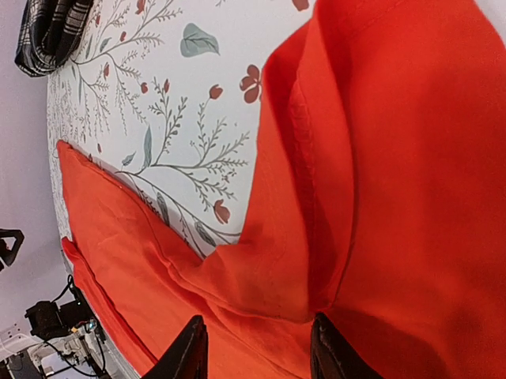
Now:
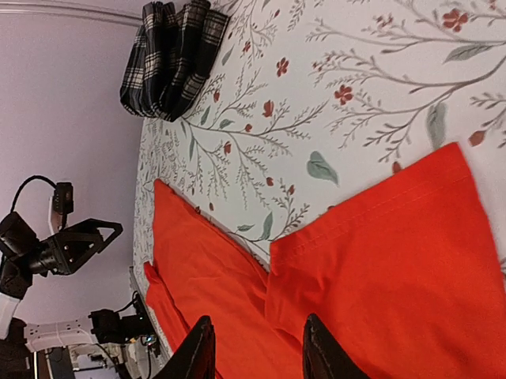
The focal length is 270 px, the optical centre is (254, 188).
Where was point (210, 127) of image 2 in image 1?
[92, 56]
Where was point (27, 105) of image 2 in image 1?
out of view
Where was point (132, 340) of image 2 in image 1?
[73, 330]
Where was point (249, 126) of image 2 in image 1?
[123, 34]
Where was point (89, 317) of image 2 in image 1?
[26, 316]
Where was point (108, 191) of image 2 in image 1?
[22, 170]
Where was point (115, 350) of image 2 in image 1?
[76, 344]
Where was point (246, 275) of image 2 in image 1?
[134, 221]
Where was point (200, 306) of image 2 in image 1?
[113, 275]
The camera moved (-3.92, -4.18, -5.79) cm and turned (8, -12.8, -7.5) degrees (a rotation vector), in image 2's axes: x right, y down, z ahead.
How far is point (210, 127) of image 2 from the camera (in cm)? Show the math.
Match in image 1: (92, 56)
Lens distortion: too large to triangulate
Depth by eye ~ 32.2 cm
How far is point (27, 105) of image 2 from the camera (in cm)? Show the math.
Match in image 1: out of view, so can't triangulate
Depth by eye ~ 47.8 cm
